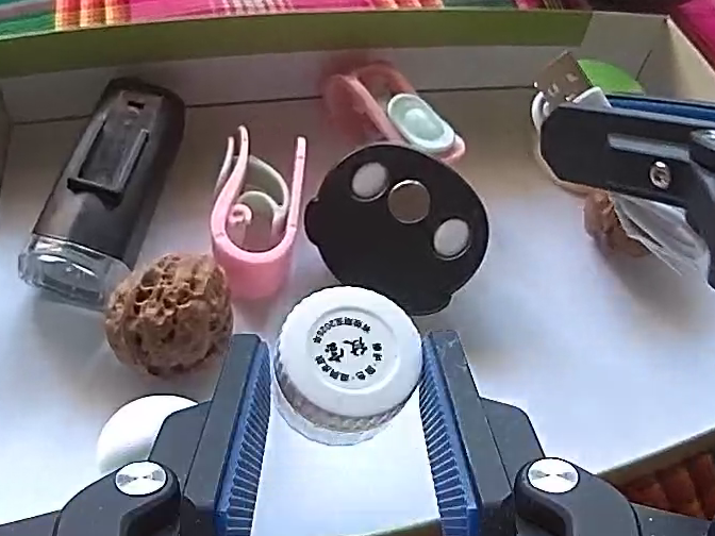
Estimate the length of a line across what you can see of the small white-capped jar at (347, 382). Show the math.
Real span ≈ 2.9 cm
Edge pixels: (345, 442), (352, 286)
Span in the image = √((352 − 345)² + (442 − 286)²) = 156 px
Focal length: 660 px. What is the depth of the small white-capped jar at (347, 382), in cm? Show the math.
Depth = focal length × real span ÷ span in the image = 660 × 2.9 ÷ 156 = 12.3 cm
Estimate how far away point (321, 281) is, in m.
0.172
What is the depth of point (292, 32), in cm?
19.5
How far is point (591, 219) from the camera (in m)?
0.184
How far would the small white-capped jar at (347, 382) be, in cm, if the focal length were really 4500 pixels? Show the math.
Depth = focal length × real span ÷ span in the image = 4500 × 2.9 ÷ 156 = 83.7 cm
